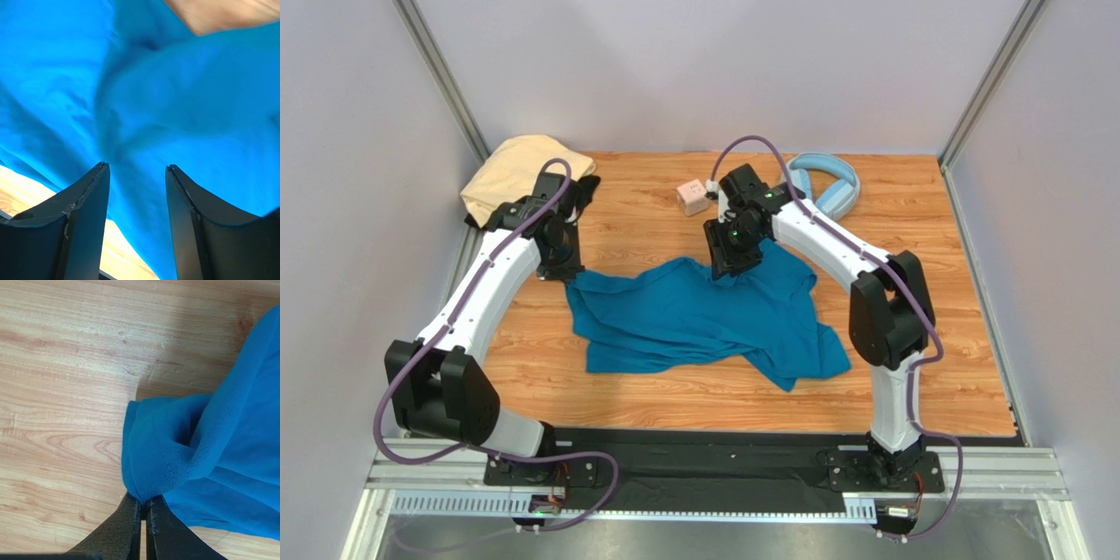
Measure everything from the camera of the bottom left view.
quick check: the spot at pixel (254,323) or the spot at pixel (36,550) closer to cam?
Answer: The spot at pixel (254,323)
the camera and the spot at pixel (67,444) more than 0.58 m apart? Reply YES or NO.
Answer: NO
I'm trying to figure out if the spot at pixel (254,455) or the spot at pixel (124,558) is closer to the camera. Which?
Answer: The spot at pixel (124,558)
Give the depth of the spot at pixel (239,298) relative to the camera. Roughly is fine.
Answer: 0.26 m
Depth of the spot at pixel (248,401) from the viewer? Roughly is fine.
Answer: 0.28 m
